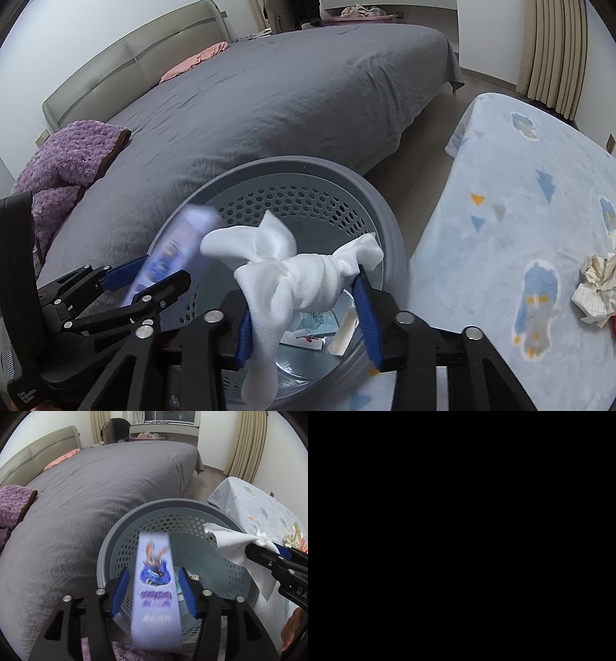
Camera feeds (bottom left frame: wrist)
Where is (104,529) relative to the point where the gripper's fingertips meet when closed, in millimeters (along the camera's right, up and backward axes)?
(-103, 57, -96)

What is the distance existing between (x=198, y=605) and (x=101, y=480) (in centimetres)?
35.8

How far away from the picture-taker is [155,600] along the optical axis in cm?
8.9

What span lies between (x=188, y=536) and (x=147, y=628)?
25.1 centimetres

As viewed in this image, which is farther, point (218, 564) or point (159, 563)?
point (218, 564)

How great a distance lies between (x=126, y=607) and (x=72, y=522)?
18.8 cm

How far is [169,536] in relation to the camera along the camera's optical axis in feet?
0.988

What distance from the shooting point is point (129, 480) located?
0.295 meters

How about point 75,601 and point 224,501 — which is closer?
point 75,601

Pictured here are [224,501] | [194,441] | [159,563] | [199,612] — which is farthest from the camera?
[194,441]

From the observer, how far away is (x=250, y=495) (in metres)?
0.322

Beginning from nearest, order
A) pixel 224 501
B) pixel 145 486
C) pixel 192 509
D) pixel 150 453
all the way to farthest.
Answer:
pixel 192 509, pixel 145 486, pixel 224 501, pixel 150 453

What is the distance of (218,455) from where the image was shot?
134.8cm

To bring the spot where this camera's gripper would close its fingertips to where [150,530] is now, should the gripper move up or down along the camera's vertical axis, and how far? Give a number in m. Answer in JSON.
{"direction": "up", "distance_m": 0.056}

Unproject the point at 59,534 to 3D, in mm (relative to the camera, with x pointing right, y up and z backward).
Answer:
(-184, 11, -174)

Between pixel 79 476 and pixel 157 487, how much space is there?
31.0 centimetres

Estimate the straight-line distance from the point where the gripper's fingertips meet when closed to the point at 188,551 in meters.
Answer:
0.208

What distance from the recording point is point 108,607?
6.4 cm

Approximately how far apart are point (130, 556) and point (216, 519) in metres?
0.201

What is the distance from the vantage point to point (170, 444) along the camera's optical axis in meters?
0.719

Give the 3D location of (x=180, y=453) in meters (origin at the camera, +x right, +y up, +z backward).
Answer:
(0.153, 0.505, -0.546)

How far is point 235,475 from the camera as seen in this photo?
4.479ft

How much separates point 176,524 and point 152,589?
204mm

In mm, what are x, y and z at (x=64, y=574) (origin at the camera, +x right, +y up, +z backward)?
(-159, -62, -158)

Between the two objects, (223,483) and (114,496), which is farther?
(223,483)

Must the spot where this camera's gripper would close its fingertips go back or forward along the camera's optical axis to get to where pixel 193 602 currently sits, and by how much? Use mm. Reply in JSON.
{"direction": "back", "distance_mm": 60}

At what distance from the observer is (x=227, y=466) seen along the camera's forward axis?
1.339m
